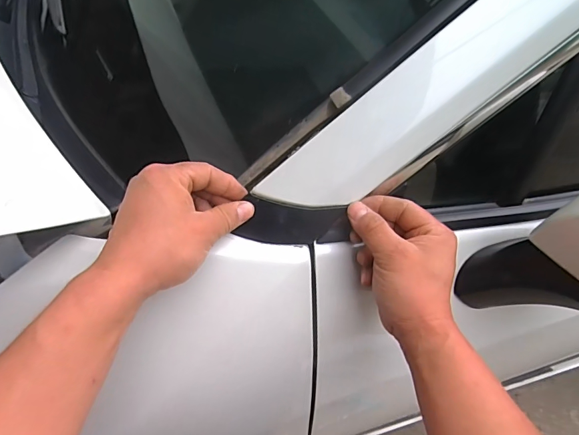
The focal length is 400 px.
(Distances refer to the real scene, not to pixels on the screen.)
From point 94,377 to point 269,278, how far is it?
157 mm

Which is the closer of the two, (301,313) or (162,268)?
(162,268)

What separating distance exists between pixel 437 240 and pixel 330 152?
0.116 m

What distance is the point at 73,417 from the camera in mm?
240

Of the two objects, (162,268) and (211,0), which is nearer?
(162,268)

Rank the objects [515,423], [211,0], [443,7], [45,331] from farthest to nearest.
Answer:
1. [211,0]
2. [443,7]
3. [515,423]
4. [45,331]

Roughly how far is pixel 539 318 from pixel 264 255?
36.1 centimetres

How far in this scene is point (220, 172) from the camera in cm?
32.9

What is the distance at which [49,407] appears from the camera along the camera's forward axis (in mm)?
228

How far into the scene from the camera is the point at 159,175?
11.45 inches

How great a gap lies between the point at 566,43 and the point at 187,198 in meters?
0.326

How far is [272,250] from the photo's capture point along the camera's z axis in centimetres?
35.8

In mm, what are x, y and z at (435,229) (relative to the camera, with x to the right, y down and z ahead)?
(122, 10, 330)

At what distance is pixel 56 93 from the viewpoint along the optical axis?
0.551 meters

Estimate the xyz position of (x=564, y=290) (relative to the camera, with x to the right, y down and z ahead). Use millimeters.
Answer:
(244, 65, 349)

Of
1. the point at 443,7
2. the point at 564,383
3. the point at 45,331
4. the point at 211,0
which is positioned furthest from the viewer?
the point at 211,0

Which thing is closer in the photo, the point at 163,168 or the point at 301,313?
the point at 163,168

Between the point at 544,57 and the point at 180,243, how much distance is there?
324 mm

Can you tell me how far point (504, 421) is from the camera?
0.866 feet

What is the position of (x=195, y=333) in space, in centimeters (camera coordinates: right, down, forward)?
(-8.7, 10.8, 36.6)

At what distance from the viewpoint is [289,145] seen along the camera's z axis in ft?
1.174

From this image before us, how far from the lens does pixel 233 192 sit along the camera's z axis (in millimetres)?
340

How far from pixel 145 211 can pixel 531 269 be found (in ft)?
1.110
